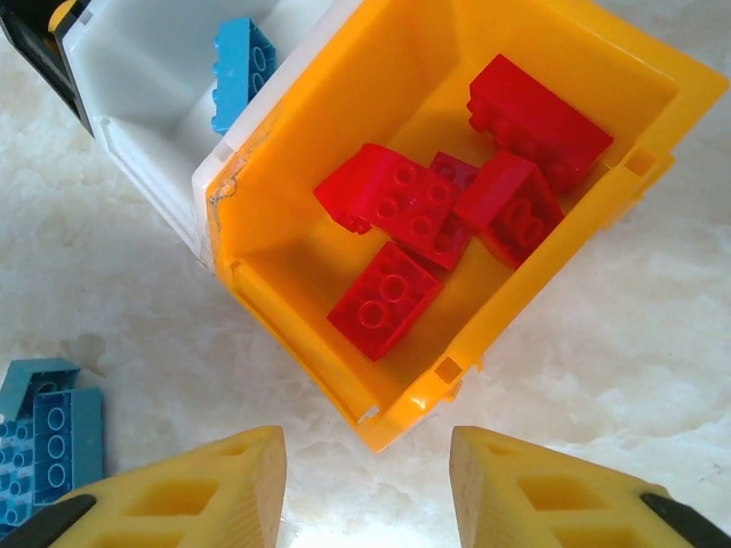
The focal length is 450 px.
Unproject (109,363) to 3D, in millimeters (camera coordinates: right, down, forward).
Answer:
(-164, 54, 285)

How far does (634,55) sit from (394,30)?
0.087 meters

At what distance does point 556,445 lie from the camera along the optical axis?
0.204 m

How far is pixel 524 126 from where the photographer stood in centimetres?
18.8

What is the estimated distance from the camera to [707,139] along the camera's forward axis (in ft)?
0.659

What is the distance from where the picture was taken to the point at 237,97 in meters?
0.236

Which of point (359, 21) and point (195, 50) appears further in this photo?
point (195, 50)

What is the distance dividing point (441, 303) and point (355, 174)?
0.076 metres

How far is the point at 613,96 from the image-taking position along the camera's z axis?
0.167 metres

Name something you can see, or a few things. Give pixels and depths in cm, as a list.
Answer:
- orange bin (388, 93): 20.3 cm

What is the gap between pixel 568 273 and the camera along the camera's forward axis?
0.211 metres

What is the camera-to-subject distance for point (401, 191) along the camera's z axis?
0.623 feet

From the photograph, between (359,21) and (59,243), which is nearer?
(359,21)

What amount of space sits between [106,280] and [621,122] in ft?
0.988

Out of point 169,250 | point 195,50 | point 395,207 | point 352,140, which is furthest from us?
point 169,250

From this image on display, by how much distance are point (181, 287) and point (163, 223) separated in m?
0.044

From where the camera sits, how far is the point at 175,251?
279 mm

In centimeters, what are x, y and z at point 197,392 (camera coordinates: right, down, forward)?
(-9.9, 6.7, 26.3)
